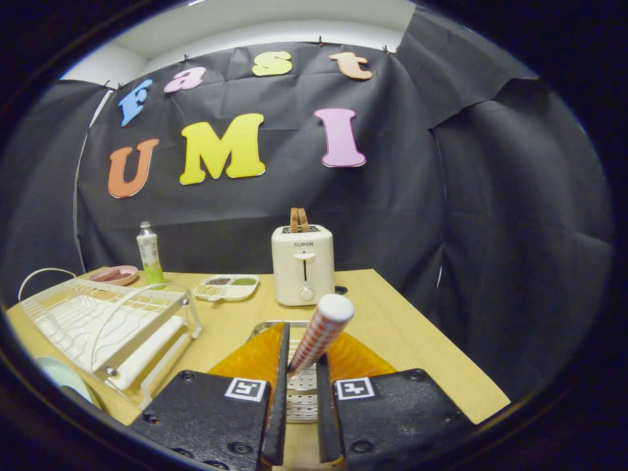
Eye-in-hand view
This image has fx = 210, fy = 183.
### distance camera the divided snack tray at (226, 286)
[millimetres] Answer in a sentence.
From the viewpoint of this photo, the divided snack tray at (226, 286) is 485 mm away.

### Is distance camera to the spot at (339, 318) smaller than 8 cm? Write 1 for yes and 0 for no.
1

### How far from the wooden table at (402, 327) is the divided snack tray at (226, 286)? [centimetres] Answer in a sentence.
Taking depth into account, the divided snack tray at (226, 286) and the wooden table at (402, 327) are 41.7 cm apart.

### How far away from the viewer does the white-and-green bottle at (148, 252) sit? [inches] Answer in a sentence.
The distance from the camera to the white-and-green bottle at (148, 252) is 17.5 in.

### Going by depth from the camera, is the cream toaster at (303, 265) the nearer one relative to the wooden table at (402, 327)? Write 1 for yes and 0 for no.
0

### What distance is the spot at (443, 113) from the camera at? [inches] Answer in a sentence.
The spot at (443, 113) lies at roughly 22.2 in from the camera.

